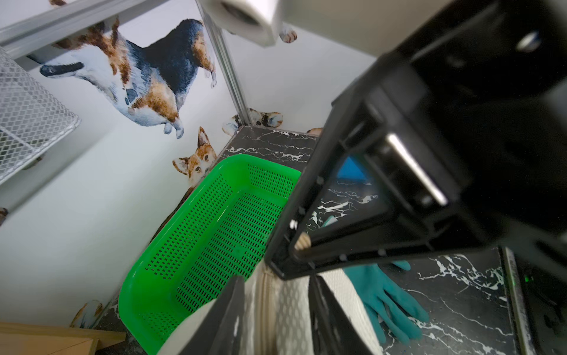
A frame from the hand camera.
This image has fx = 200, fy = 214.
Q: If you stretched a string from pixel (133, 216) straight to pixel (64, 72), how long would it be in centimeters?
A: 29.9
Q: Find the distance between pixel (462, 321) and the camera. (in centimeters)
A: 32.1
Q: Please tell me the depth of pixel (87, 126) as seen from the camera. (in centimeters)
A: 37.7
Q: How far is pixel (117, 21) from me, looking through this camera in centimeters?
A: 38.7
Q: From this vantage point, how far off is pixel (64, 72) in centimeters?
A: 33.6
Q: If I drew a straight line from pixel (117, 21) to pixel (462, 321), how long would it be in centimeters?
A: 79.4
